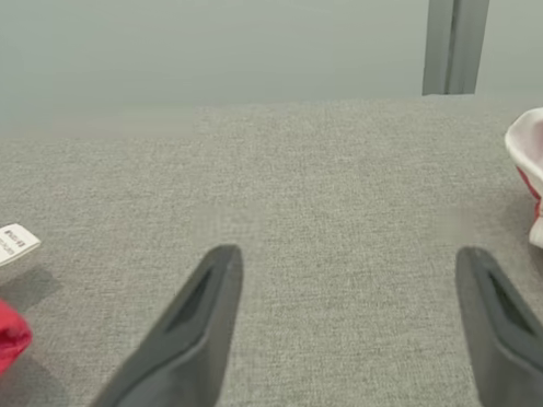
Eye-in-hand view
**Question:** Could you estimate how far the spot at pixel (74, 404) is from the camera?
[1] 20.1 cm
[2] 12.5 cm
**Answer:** 1

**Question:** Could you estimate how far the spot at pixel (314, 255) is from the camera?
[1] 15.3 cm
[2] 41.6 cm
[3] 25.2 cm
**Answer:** 3

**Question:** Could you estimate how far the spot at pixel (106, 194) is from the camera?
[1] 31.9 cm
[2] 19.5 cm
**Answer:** 1

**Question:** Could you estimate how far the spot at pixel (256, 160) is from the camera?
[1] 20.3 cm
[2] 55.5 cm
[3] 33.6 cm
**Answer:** 3

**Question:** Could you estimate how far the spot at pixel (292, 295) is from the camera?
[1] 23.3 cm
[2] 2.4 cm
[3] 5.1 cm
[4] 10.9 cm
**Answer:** 1

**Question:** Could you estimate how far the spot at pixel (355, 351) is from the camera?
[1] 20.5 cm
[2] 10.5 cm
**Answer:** 1

